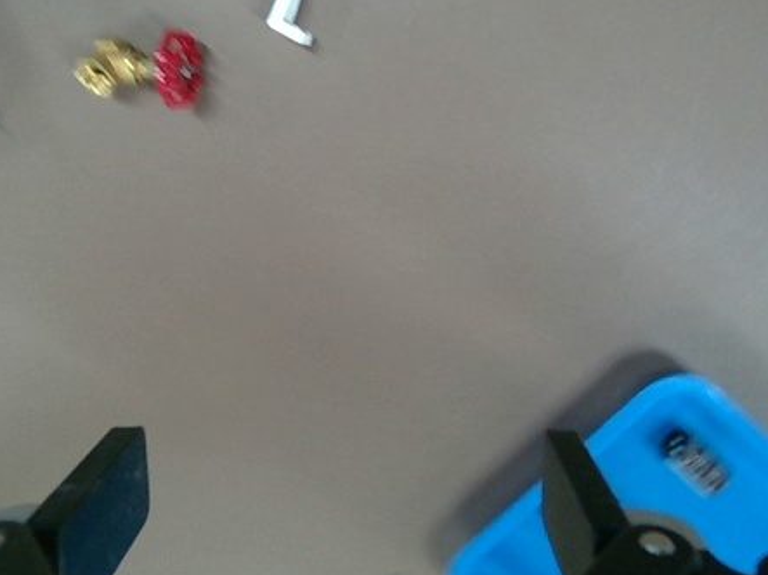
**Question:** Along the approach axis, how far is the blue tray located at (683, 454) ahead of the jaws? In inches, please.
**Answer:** The blue tray located at (683, 454): 13.0in.

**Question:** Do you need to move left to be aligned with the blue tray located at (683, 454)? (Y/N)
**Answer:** N.

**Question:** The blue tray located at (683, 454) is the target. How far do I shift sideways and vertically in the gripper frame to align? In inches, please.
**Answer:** The gripper should go 9.2in to the right and 6.0in down.

